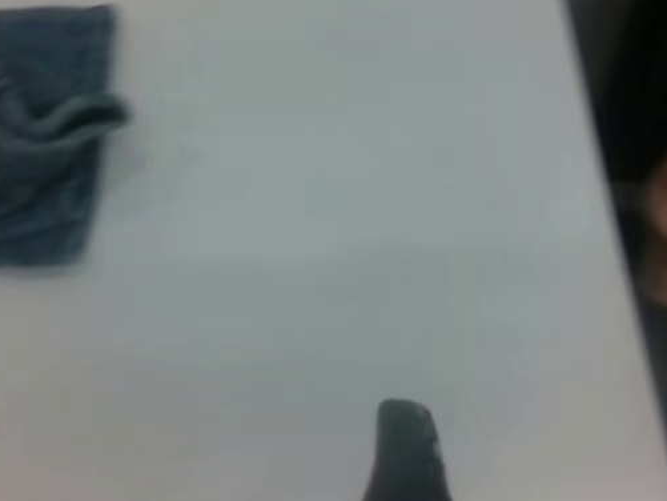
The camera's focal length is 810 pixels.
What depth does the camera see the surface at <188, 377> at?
Maybe 0.440 metres.
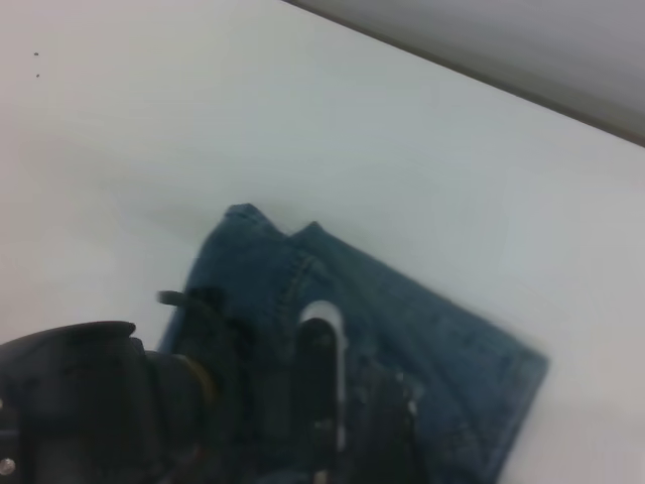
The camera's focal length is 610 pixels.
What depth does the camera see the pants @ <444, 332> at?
Maybe 0.462 metres.
